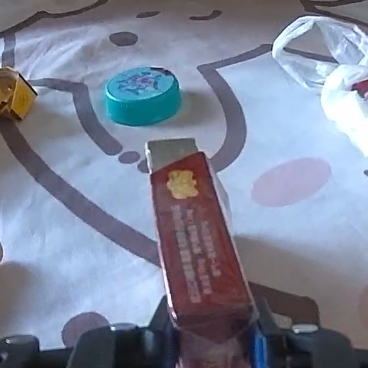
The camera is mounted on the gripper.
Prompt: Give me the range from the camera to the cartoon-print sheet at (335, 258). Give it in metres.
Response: Roughly 0.207 metres.

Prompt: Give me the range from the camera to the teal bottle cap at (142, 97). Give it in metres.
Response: Roughly 0.284 metres.

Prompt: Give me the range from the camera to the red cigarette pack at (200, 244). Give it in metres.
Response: Roughly 0.129 metres.

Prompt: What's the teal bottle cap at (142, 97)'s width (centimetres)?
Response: Roughly 4.8 centimetres.

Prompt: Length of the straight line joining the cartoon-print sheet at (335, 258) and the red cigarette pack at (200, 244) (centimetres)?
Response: Roughly 9.8 centimetres.

